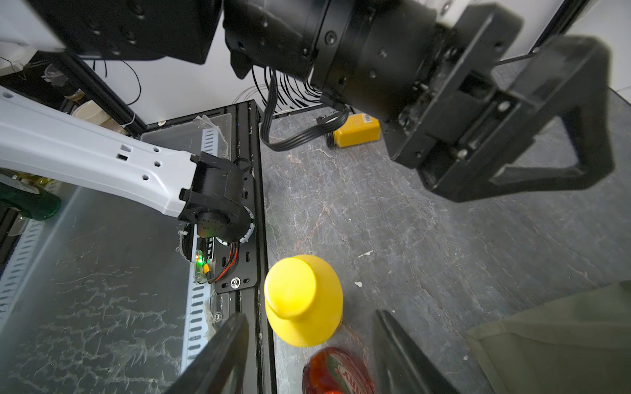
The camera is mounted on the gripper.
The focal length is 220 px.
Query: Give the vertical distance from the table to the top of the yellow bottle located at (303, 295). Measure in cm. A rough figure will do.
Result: ~24 centimetres
